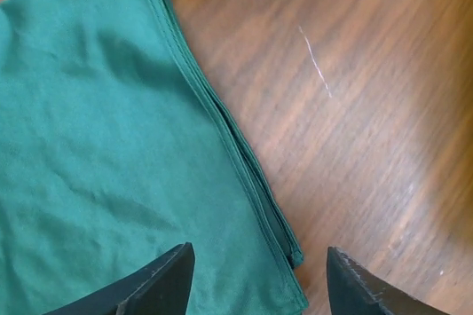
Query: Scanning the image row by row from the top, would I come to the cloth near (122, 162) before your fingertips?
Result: yes
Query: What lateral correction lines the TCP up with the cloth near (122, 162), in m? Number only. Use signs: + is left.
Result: 0.090
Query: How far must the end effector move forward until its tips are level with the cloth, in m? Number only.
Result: 0.082
